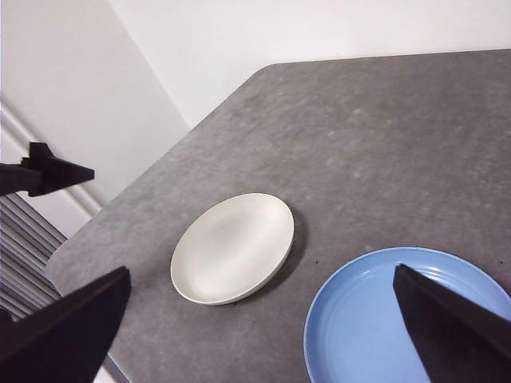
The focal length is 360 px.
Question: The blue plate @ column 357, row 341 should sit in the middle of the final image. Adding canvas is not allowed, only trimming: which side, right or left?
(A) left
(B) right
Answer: A

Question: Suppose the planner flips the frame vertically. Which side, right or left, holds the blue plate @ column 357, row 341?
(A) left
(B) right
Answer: B

